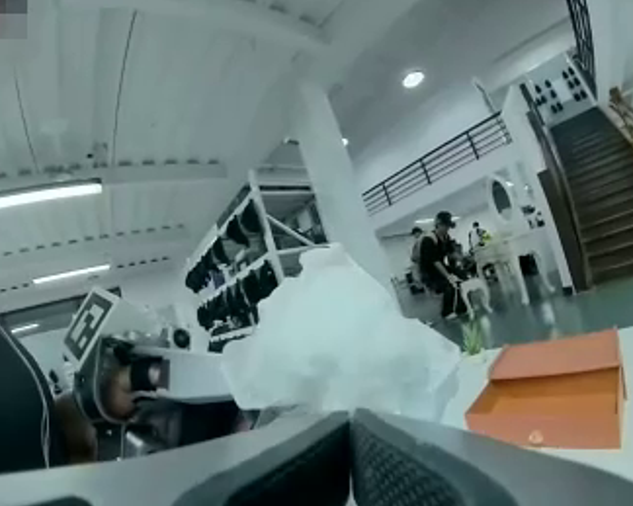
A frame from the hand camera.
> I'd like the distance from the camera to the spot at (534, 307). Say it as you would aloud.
two hundred forty-four centimetres
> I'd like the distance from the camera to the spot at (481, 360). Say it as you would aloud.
sixty-nine centimetres
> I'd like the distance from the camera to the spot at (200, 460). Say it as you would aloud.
seven centimetres
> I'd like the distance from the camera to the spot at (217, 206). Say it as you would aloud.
four hundred twenty centimetres
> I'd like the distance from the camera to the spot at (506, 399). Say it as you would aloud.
forty-five centimetres
